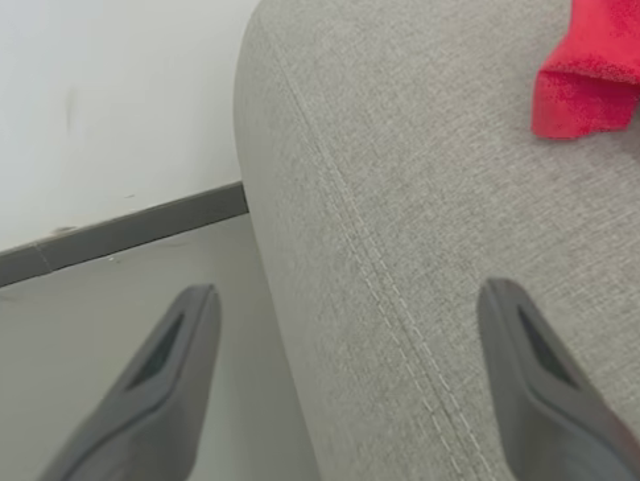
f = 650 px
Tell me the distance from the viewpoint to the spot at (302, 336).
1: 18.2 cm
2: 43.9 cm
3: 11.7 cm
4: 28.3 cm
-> 4
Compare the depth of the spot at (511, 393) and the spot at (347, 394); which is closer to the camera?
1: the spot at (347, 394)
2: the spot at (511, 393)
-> 2
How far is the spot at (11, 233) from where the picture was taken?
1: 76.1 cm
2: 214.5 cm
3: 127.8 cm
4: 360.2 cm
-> 1
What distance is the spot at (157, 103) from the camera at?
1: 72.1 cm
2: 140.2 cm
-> 1
